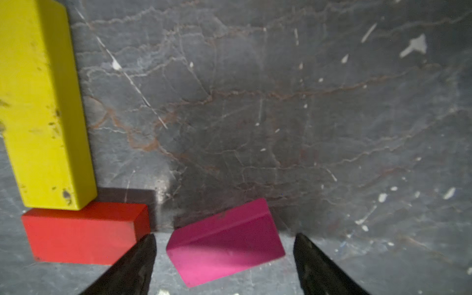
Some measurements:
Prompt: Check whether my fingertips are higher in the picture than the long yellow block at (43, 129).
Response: no

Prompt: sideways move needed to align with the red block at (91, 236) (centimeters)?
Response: left 7.2

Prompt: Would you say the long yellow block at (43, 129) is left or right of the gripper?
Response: left

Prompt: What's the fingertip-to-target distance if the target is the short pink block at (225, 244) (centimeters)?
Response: 1.1

